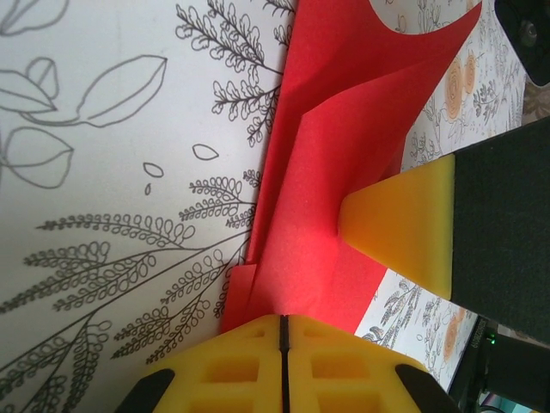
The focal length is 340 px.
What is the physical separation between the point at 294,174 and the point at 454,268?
4.7 centimetres

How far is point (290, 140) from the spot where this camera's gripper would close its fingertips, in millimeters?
53

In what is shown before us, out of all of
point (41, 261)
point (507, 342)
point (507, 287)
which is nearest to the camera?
point (41, 261)

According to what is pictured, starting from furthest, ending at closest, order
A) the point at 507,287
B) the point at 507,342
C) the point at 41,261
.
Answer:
the point at 507,342, the point at 507,287, the point at 41,261

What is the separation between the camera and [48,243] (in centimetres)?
5.4

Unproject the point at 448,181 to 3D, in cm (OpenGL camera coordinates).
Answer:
(4.1, 0.6, -8.0)

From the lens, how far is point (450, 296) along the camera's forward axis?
8.0 cm

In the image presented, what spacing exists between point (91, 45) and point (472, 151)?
81mm

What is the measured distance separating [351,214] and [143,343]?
0.069 m

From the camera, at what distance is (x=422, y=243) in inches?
3.30

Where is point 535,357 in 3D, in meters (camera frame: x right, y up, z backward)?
(0.250, -0.146, -0.322)

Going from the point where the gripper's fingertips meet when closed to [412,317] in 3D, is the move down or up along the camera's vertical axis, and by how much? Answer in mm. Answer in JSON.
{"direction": "down", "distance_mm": 31}

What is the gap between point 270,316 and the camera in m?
0.089

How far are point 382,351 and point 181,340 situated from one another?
44 millimetres

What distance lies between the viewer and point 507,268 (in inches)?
2.92

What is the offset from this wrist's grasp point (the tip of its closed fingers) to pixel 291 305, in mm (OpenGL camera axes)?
(2, 5, -7)

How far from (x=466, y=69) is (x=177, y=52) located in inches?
9.09

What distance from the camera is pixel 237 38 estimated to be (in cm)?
7.9

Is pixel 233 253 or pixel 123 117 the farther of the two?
pixel 233 253

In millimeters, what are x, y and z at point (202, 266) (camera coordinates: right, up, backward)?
(-18, -14, -78)

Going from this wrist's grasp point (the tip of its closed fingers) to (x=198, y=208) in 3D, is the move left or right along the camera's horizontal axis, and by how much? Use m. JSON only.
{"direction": "left", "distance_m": 0.020}

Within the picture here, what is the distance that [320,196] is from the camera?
10.2 centimetres

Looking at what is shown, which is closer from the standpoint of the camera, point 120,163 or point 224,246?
point 120,163

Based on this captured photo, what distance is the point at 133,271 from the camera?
0.215 ft

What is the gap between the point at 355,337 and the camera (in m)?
0.075

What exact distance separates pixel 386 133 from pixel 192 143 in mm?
82

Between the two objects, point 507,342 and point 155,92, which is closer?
point 155,92
